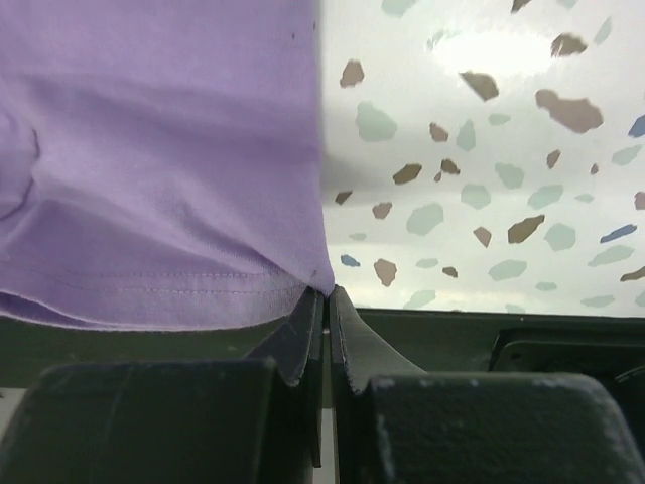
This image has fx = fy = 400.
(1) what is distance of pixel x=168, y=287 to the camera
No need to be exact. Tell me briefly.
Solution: The z-distance from the camera to pixel x=168, y=287 is 19 cm.
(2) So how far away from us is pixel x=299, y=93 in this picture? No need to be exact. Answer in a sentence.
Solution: Relative to the camera, pixel x=299, y=93 sits at a depth of 16 cm.
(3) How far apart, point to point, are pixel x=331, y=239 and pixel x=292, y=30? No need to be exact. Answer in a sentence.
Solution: Pixel x=292, y=30 lies at a distance from pixel x=331, y=239 of about 10 cm.
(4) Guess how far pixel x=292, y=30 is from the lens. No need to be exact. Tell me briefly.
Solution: The picture puts pixel x=292, y=30 at a depth of 14 cm.
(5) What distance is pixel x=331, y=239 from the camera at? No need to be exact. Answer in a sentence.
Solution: In this image, the depth of pixel x=331, y=239 is roughly 21 cm.
